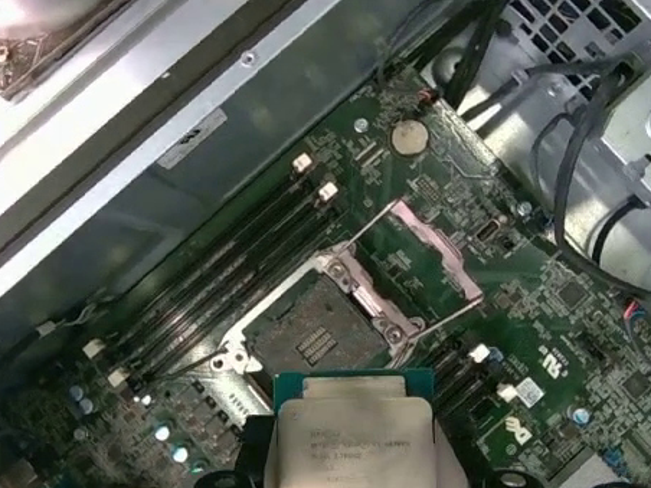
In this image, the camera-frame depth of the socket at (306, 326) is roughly 31.0 cm.
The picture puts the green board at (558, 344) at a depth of 31.0 cm.
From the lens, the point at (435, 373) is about 30.6 cm away.
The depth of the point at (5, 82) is 33.8 cm.
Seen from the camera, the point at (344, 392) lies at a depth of 16.1 cm.
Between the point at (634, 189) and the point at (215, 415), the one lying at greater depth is the point at (215, 415).
